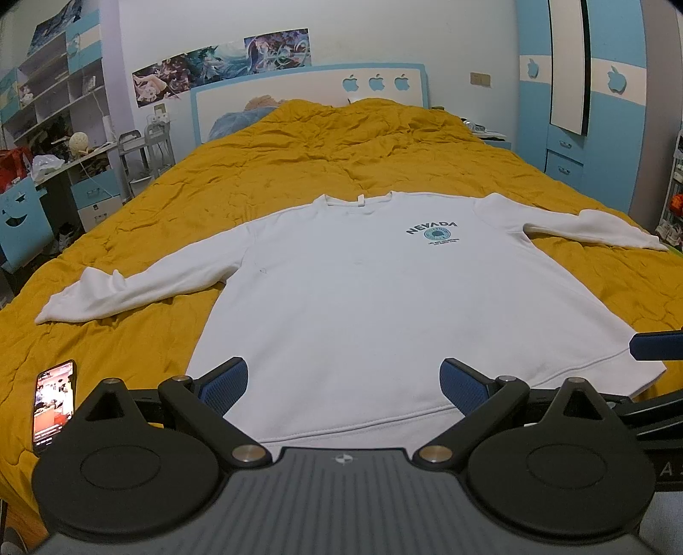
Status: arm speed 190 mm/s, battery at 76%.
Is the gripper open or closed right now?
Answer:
The gripper is open, with a wide gap between its blue pads.
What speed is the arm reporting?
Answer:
190 mm/s
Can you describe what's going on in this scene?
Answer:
A white long-sleeved top is spread out on a bed with a mustard-yellow cover, and a phone with its screen lit lies nearby. Around the bed are blue and white furniture and colorful posters on the wall. Dark gripper parts with blue pads fill the bottom of the view.
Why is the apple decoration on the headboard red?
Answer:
The apple shapes on the headboard are actually blue, not red.
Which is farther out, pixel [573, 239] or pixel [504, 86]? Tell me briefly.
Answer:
Pixel [504, 86] is farther.
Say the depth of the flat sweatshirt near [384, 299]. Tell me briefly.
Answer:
Approximately 37.5 centimetres.
